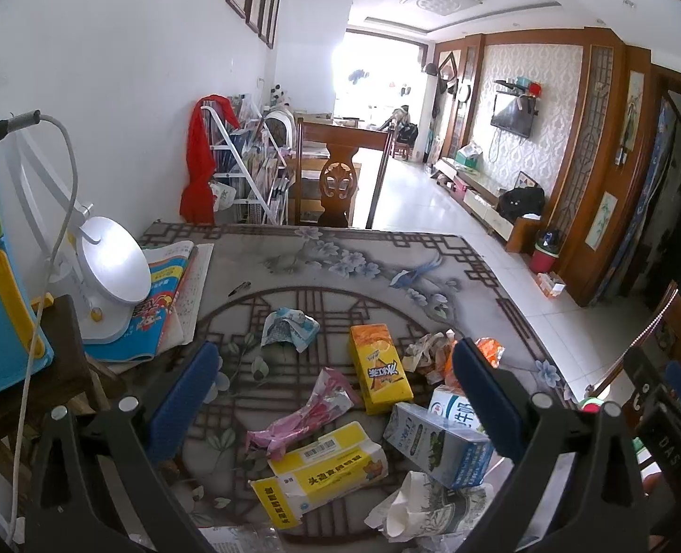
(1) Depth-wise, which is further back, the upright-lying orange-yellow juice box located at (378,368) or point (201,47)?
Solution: Point (201,47) is more distant.
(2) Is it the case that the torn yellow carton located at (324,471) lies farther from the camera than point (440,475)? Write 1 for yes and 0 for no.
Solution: 1
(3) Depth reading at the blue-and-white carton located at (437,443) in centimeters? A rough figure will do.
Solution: Maybe 22 cm.
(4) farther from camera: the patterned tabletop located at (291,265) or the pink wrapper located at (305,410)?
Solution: The patterned tabletop, I'd say.
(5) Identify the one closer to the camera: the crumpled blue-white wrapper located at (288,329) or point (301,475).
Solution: Point (301,475), it seems.
